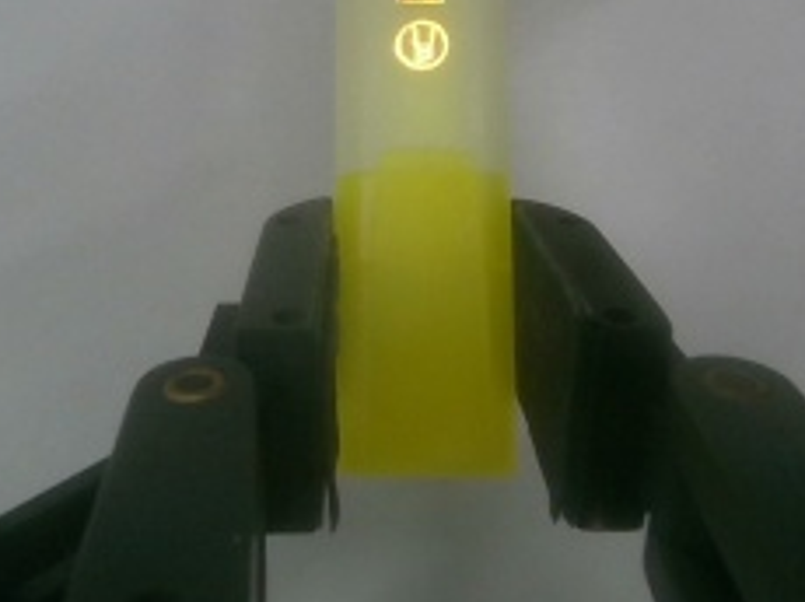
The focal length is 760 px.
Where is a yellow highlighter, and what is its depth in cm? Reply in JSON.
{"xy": [418, 50], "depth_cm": 8.9}
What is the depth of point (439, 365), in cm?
8.2
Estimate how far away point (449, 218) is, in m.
0.085
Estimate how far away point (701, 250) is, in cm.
14.9
